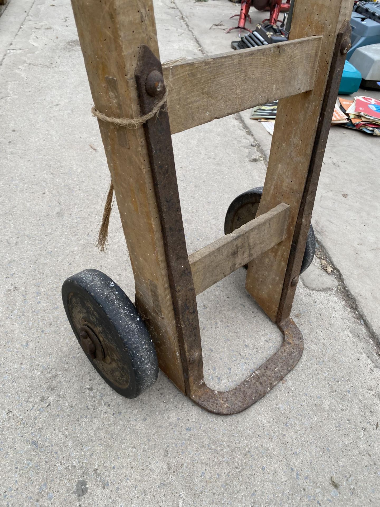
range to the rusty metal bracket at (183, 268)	73 cm
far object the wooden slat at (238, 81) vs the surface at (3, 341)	the surface at (3, 341)
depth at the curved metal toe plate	94 cm
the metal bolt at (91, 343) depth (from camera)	83 cm
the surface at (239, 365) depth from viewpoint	98 cm
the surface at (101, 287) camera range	78 cm
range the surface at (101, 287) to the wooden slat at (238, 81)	35 cm
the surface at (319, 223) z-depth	136 cm
